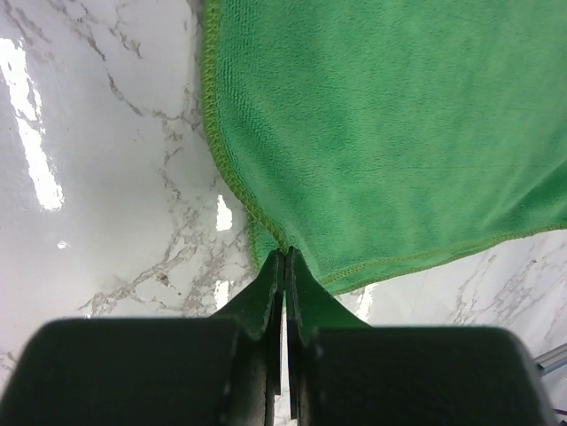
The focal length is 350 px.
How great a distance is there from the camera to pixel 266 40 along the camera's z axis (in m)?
0.14

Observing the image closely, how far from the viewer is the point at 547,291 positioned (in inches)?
16.71

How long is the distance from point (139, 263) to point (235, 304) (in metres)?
0.10

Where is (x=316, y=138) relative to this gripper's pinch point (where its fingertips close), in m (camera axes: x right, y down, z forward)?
(0.015, -0.055, 0.018)

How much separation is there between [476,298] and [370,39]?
292 millimetres

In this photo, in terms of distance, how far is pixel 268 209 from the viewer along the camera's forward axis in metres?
0.17

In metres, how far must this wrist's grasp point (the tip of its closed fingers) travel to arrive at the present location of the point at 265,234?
0.04

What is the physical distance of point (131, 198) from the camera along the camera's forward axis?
149 mm

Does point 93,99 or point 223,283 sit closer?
point 93,99

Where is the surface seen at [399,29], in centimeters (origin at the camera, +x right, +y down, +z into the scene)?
(5.1, -8.4, 15.8)

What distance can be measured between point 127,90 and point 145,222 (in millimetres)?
58

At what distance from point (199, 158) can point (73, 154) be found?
0.05m

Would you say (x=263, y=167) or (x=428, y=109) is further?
(x=428, y=109)

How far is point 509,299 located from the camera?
38.4 cm

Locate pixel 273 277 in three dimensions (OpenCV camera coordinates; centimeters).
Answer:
(-0.5, 2.0, 10.9)

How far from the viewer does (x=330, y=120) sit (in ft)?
0.54

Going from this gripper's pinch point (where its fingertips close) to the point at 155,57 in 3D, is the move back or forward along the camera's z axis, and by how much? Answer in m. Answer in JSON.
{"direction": "back", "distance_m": 0.022}

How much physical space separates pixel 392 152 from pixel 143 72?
129 millimetres

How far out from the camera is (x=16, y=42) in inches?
4.29

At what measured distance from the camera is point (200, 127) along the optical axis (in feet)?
0.48

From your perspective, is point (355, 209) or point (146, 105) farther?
point (355, 209)

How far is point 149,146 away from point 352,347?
132 mm

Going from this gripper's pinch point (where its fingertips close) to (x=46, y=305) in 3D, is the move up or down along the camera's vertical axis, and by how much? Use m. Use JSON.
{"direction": "down", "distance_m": 0.023}

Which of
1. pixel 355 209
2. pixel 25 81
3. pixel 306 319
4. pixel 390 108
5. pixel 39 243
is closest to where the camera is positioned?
pixel 306 319

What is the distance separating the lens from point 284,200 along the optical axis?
6.92 inches

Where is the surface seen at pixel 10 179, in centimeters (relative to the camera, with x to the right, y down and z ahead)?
(-10.2, -1.3, 12.6)

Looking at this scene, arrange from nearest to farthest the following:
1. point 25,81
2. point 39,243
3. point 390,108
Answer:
1. point 25,81
2. point 39,243
3. point 390,108
